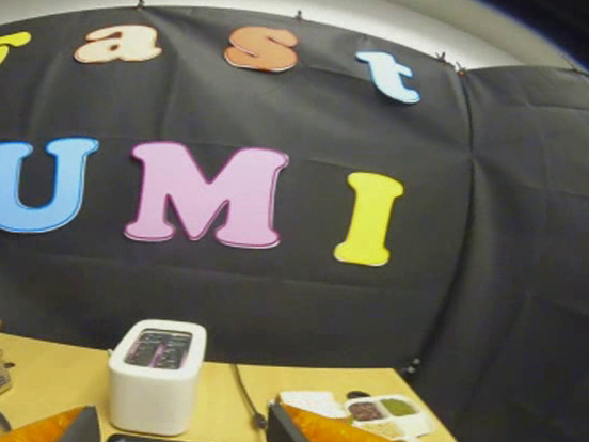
Can you see whether point [143, 407] or point [30, 168] is farther from the camera? point [30, 168]
Need depth of point [268, 389] from the camera. [cm] Leave out the unit. 54.3
From this vantage point, how far off is point [171, 358]? [cm] Leave out the unit. 37.0
Estimate how far from the lens point [142, 341] is. [cm] Leave out the unit. 40.9
